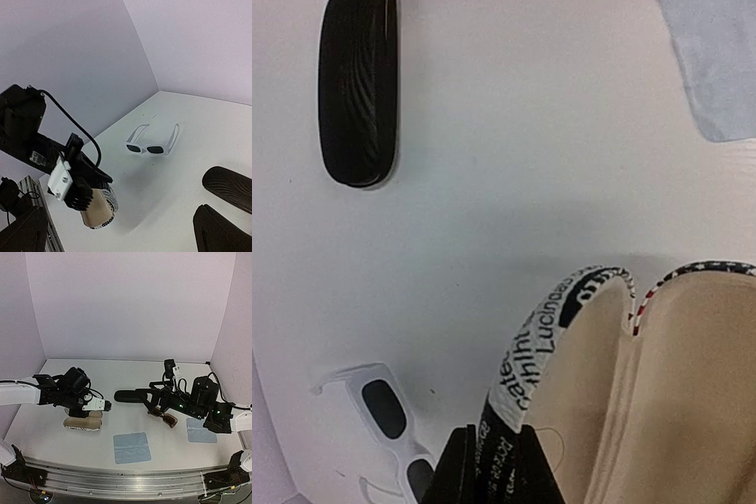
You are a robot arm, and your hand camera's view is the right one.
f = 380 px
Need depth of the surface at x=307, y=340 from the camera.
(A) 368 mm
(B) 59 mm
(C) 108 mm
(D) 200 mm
(A) 368 mm
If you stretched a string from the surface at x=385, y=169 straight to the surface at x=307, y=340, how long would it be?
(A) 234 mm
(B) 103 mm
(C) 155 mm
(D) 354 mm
(A) 234 mm
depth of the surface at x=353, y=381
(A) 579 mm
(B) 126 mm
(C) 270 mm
(C) 270 mm
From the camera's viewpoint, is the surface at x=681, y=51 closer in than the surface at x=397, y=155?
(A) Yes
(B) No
(A) Yes
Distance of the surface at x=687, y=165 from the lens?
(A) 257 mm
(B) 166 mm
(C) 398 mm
(B) 166 mm
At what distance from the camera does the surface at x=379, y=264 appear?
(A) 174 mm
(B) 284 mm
(B) 284 mm
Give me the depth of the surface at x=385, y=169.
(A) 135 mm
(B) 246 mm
(B) 246 mm
